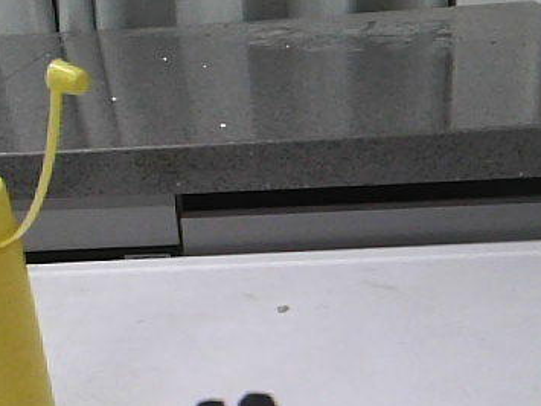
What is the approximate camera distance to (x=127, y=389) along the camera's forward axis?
0.446m

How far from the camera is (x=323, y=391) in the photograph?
17.11 inches

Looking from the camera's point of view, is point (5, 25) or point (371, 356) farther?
point (5, 25)

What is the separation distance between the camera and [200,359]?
473mm

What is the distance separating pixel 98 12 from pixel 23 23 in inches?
4.56

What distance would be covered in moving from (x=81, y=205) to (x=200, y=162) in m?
0.110

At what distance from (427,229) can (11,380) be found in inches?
15.20

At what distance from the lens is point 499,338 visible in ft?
1.569

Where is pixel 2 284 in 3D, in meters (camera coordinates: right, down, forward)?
(-0.110, 0.033, 0.301)

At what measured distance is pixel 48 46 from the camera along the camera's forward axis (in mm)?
1017

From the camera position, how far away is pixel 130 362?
47.4 cm

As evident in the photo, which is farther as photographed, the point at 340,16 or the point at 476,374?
the point at 340,16

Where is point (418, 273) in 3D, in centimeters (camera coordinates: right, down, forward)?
(11.0, 5.3, 56.4)

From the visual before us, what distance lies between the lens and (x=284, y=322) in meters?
0.510

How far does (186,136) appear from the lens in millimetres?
592

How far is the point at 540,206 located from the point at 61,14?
815 mm

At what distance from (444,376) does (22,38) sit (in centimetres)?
85.7

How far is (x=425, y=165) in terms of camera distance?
57.3 cm

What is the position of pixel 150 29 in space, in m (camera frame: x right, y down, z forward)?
(-0.174, -0.248, 1.093)

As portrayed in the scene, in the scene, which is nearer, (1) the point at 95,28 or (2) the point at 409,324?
(2) the point at 409,324

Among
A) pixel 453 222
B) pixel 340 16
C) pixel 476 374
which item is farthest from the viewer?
pixel 340 16

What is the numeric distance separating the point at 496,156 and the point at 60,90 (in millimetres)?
393

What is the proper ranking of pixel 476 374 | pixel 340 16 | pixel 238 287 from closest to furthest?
pixel 476 374 < pixel 238 287 < pixel 340 16
